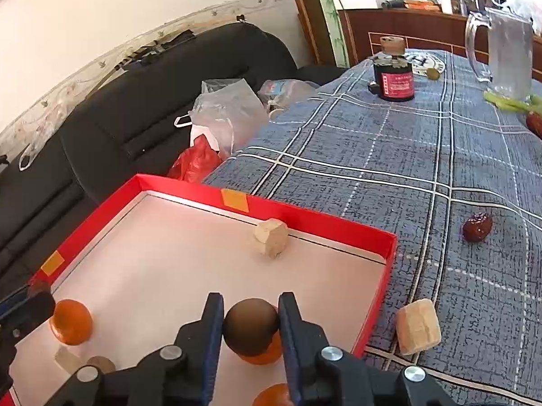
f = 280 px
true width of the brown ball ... 0.9 inches.
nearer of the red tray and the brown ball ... The brown ball.
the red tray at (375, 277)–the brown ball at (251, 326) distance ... 3.7 inches.
